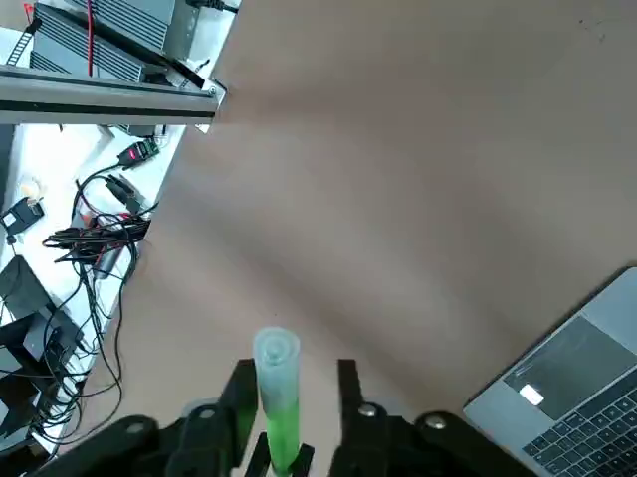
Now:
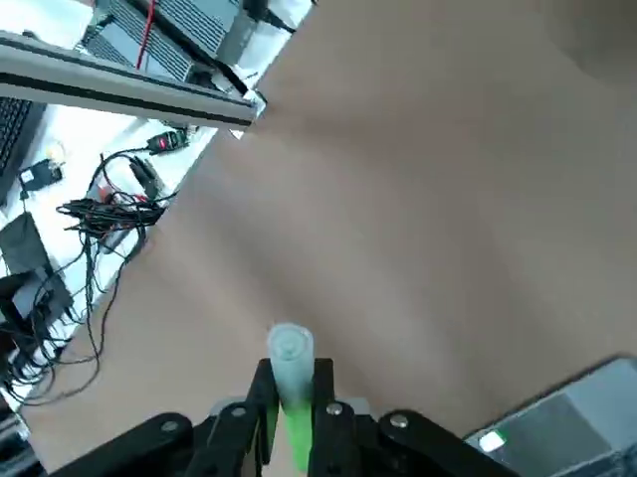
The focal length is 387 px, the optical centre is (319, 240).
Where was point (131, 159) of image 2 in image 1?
[107, 178]
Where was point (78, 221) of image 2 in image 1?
[67, 251]
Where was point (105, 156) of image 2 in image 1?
[80, 181]
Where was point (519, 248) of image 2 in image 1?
[507, 179]
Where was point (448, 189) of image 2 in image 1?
[424, 135]
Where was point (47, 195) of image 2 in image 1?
[32, 233]
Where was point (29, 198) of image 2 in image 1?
[17, 241]
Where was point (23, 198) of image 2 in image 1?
[11, 242]
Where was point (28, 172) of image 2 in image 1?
[9, 215]
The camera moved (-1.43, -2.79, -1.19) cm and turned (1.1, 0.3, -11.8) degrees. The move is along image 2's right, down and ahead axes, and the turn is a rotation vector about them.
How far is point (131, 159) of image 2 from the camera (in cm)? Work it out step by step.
Same point in image 1: (107, 178)
Lens distortion: small
Without the rotation = (107, 178) rotated by (-1.1, -0.3, 11.8) degrees = (122, 143)
Disparity in y = 143 - 159 = -16 px
Pixels from centre = 143 - 240 = -97 px
Depth = (focal length * move down - pixels from centre * move ahead) / disparity = (387 * (-2.79) - (-97) * (-1.19)) / (-16) = (-1079.73 - 115.43) / (-16) = -1195.16 / (-16) = 74.7 cm
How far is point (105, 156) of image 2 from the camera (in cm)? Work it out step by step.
Same point in image 1: (80, 181)
Lens distortion: small
Without the rotation = (80, 181) rotated by (-1.1, -0.3, 11.8) degrees = (95, 141)
Disparity in y = 141 - 156 = -15 px
Pixels from centre = 141 - 240 = -99 px
Depth = (focal length * move down - pixels from centre * move ahead) / disparity = (387 * (-2.79) - (-99) * (-1.19)) / (-15) = (-1079.73 - 117.81) / (-15) = -1197.54 / (-15) = 79.8 cm
